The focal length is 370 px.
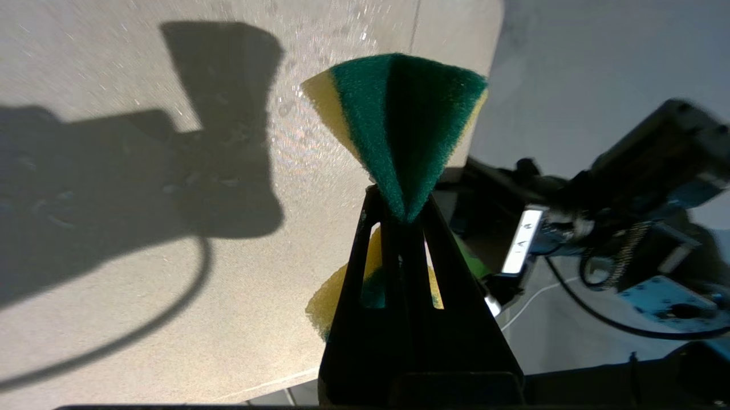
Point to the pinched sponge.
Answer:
(400, 119)

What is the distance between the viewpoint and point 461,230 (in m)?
0.25

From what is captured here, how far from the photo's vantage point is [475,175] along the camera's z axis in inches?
9.50

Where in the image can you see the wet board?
(171, 285)

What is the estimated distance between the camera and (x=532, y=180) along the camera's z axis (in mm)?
238

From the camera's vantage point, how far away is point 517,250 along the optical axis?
0.699 feet
